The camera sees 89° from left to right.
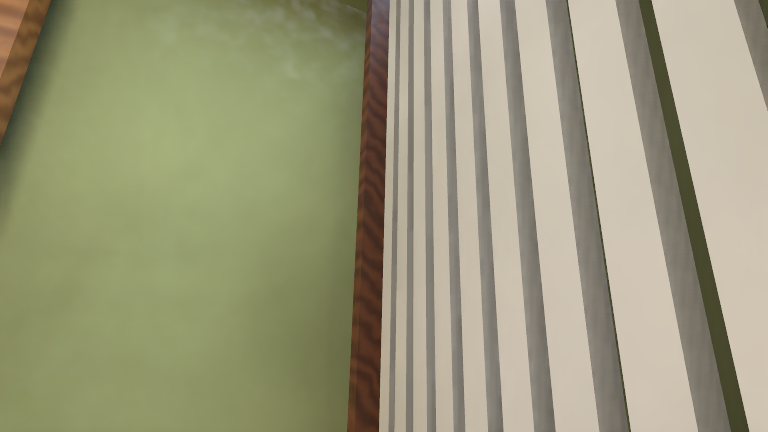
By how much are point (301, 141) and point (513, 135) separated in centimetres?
58.4

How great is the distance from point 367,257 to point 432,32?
37.1cm

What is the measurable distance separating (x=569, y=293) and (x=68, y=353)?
2.393 feet

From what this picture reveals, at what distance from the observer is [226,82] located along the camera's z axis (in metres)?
0.825

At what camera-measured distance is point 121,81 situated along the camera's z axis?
0.750 meters

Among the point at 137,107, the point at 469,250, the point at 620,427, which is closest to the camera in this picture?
the point at 620,427

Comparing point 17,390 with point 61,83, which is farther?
point 61,83

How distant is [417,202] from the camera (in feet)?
1.732

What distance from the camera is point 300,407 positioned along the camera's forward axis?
2.319 feet

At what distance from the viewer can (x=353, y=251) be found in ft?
2.701

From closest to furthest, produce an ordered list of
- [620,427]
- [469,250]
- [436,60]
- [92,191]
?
[620,427], [469,250], [436,60], [92,191]

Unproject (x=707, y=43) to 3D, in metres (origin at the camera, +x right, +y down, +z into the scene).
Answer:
(0.170, -0.091, 0.204)

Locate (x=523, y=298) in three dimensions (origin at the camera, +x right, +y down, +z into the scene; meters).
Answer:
(0.111, 0.066, 0.310)

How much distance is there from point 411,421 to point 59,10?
3.140 feet

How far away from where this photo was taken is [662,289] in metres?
0.210

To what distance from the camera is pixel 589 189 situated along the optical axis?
11.33 inches

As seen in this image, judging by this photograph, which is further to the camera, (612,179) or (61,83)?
(61,83)

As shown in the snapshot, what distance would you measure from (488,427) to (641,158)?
0.803 ft

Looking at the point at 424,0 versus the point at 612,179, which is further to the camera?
the point at 424,0

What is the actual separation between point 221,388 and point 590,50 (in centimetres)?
71.4

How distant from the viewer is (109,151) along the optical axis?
70.9 cm

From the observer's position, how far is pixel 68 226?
0.656 meters

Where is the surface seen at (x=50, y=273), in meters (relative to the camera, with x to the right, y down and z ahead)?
(-0.540, 0.093, 0.630)
